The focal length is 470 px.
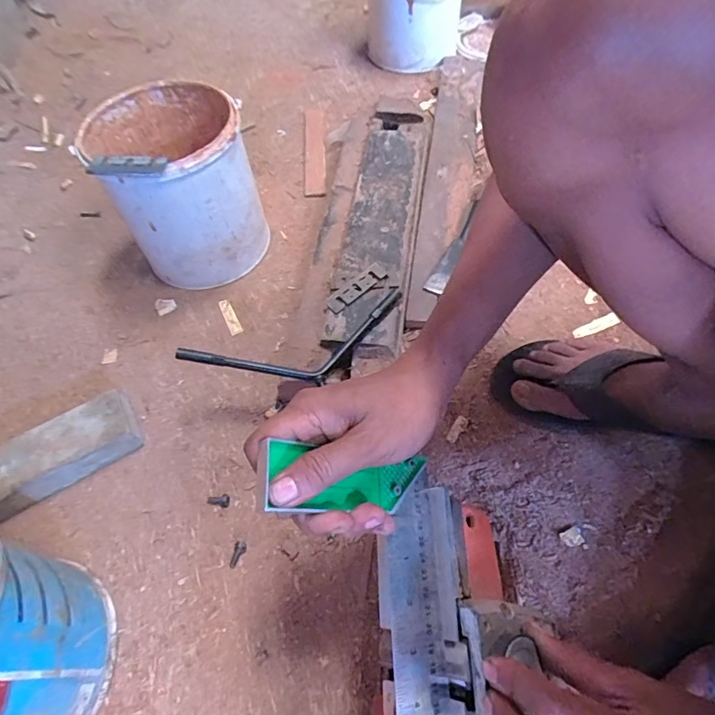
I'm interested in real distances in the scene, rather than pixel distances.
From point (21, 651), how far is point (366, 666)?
0.838ft

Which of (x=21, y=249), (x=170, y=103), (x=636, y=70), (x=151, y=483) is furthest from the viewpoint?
(x=21, y=249)

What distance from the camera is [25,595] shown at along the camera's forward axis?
33.4 cm

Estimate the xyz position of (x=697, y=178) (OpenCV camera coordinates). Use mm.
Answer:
(128, -67, 177)

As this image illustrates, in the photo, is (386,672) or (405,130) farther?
(405,130)

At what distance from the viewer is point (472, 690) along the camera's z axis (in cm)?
26.8

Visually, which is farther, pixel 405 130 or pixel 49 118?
pixel 49 118

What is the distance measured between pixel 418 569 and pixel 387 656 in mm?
83

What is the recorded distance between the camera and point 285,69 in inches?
38.29

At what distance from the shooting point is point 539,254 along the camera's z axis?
0.328 m

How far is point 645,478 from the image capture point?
1.551 ft

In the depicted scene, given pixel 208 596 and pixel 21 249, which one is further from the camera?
pixel 21 249

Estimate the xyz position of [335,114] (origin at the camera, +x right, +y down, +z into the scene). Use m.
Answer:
(-0.041, -0.454, 0.880)

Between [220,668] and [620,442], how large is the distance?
1.448 feet

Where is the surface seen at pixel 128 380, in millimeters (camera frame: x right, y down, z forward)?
(-278, 28, 571)

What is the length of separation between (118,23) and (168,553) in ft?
4.168

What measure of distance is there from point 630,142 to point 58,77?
1.244m

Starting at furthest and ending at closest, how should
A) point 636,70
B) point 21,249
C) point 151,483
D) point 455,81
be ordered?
point 455,81 > point 21,249 > point 151,483 > point 636,70

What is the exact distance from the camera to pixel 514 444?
1.647 ft

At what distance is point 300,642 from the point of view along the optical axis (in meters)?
0.411

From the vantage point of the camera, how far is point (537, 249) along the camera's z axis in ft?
1.064

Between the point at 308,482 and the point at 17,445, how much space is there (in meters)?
0.420

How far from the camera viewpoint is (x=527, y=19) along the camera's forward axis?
0.584 feet
